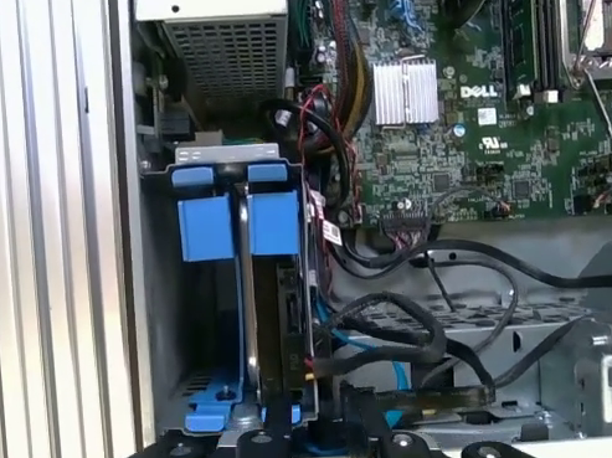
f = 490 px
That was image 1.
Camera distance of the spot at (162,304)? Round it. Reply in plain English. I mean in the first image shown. By my estimate, the spot at (162,304) is 23 cm from the camera.
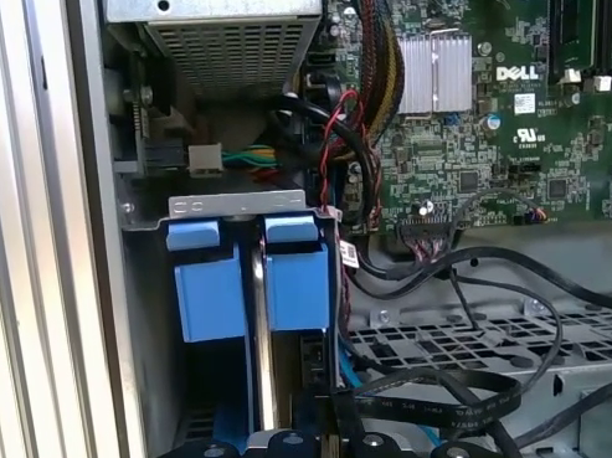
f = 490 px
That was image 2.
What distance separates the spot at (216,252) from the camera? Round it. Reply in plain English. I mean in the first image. Seen from the camera, the spot at (216,252) lies at a depth of 21 cm.
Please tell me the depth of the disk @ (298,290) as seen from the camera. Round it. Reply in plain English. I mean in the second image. The camera sees the disk @ (298,290) at a depth of 16 cm.
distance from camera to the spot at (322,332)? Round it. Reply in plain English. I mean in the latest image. In camera coordinates, the spot at (322,332) has a depth of 17 cm.
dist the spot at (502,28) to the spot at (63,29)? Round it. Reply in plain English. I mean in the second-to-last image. The segment joining the spot at (502,28) and the spot at (63,29) has a length of 32 cm.
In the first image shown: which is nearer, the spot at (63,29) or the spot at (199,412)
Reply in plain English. Looking at the spot at (63,29) and the spot at (199,412), the camera sits closer to the spot at (199,412).
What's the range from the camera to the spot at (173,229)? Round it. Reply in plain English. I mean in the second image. Looking through the camera, the spot at (173,229) is about 16 cm away.
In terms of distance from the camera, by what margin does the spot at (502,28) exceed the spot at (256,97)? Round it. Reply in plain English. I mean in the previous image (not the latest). The range offset of the spot at (502,28) beyond the spot at (256,97) is 6 cm.
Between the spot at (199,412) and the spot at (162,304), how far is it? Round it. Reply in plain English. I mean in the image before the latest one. distance from the spot at (162,304) to the spot at (199,412) is roughly 5 cm
